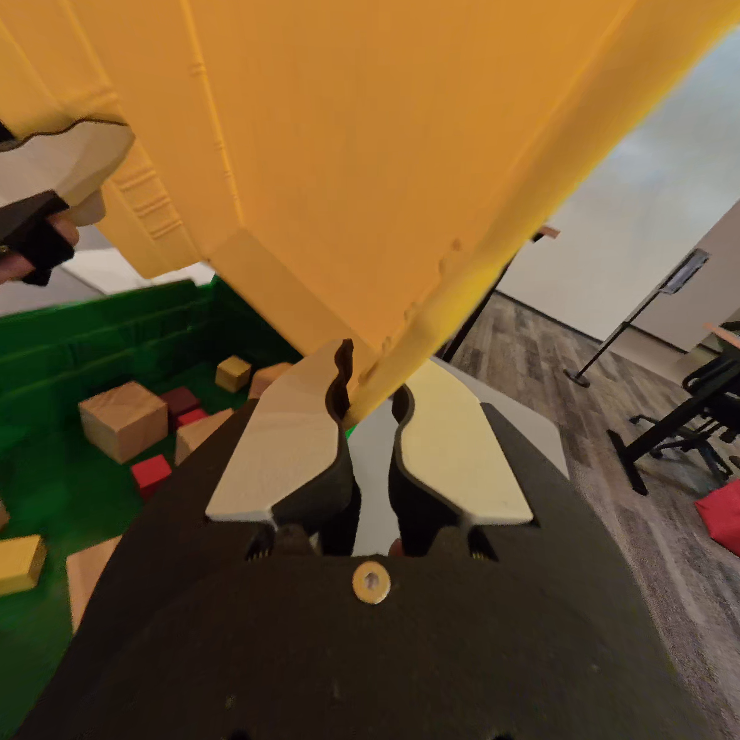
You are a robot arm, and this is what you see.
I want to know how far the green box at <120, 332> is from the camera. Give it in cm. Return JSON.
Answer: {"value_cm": 25.2}
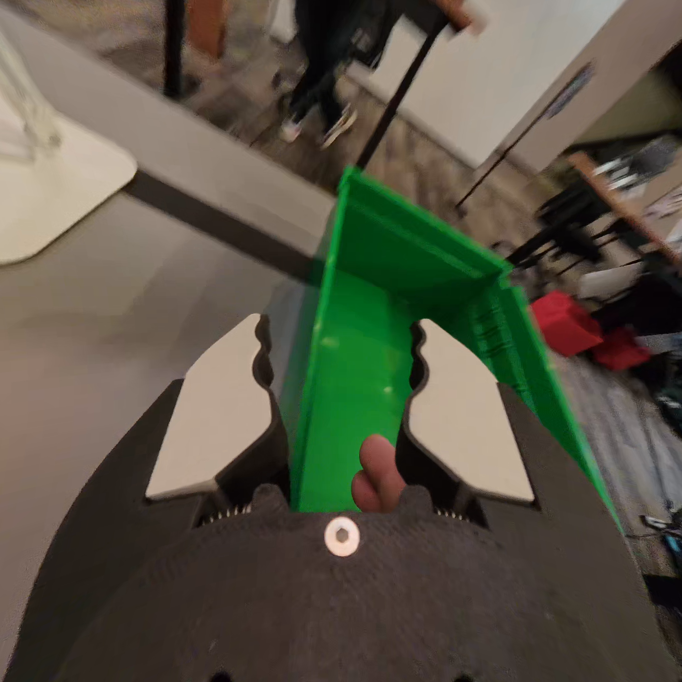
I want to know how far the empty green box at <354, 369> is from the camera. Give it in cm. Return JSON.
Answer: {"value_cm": 27.3}
